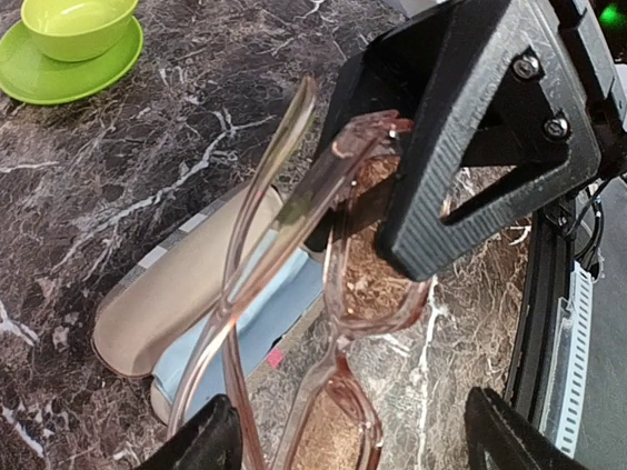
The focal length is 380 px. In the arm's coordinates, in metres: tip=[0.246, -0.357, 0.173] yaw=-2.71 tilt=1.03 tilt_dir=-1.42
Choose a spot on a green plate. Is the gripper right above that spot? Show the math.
Green plate: pixel (33, 78)
Where the gripper would land: (331, 413)
Error right in the picture: about -0.235 m
Error up in the picture: about 0.227 m
Picture right, in the arm's axes = (cos(yaw), sin(yaw)) = (cos(-2.71), sin(-2.71)) = (-0.908, -0.418)
Picture up, in the arm's axes = (-sin(yaw), cos(yaw)) = (0.418, -0.908)
Move = error right * picture right + error up * picture up = -0.235 * (-0.908, -0.418) + 0.227 * (0.418, -0.908) = (0.308, -0.108) m
New position = tip + move = (0.246, -0.357) + (0.308, -0.108) = (0.554, -0.465) m
Distance to move = sqrt(0.308^2 + (-0.108)^2) = 0.326 m
Lined up (within 0.02 m)? 0.326 >= 0.02, so no
